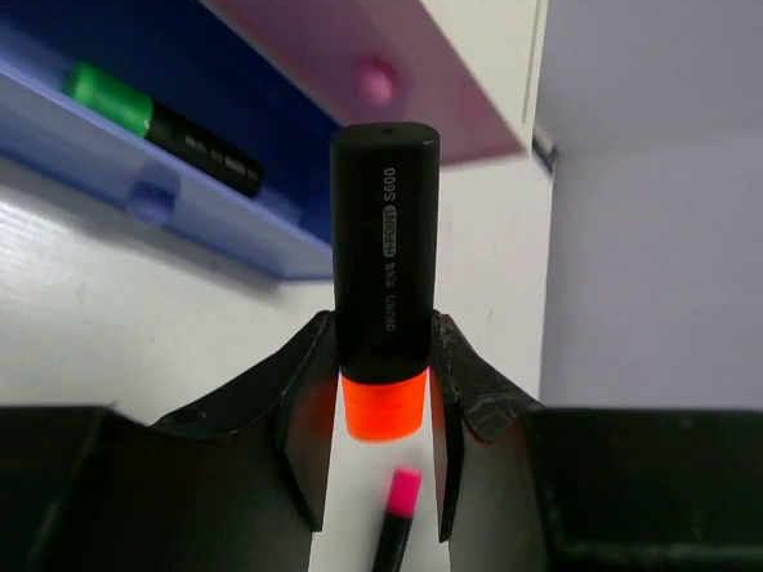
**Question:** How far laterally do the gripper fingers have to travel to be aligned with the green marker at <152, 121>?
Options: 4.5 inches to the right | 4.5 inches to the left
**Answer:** 4.5 inches to the left

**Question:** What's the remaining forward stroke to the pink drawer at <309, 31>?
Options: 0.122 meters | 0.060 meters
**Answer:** 0.122 meters

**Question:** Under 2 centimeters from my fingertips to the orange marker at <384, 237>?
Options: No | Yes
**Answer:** No

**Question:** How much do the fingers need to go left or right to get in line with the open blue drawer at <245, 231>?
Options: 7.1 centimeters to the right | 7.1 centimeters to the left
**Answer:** 7.1 centimeters to the left

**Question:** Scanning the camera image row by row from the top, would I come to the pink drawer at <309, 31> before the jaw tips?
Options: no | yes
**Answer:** yes

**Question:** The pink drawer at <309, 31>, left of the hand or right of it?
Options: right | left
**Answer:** left

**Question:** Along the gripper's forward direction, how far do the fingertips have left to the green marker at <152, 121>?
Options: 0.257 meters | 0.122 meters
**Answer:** 0.122 meters

